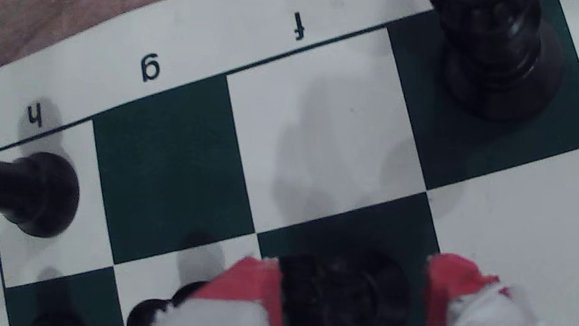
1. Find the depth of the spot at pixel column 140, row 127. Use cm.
About 17.8 centimeters
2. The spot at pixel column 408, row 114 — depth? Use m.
About 0.157 meters
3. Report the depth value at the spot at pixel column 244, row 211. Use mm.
About 166 millimeters
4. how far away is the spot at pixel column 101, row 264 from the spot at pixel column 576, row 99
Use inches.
About 4.5 inches
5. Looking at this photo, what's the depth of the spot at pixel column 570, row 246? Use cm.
About 14.2 centimeters
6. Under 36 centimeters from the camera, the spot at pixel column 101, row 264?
Yep
